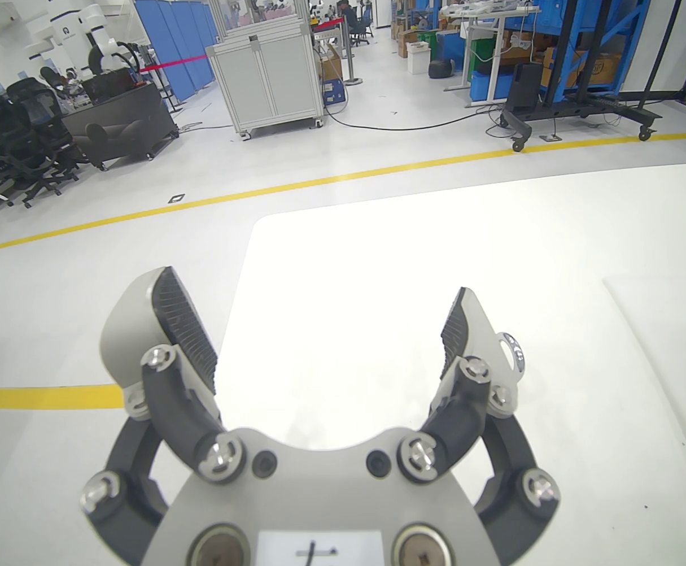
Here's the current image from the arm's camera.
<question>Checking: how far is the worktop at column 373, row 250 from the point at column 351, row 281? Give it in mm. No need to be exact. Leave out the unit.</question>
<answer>64</answer>
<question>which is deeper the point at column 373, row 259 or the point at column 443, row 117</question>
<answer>point at column 443, row 117</answer>
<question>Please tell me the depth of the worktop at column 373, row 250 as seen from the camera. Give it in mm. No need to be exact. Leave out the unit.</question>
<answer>388</answer>
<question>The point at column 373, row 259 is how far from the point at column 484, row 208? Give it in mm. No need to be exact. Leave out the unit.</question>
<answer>201</answer>
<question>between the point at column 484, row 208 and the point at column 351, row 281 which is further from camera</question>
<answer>point at column 484, row 208</answer>
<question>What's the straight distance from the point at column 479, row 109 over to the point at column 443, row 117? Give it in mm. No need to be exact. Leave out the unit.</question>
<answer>354</answer>
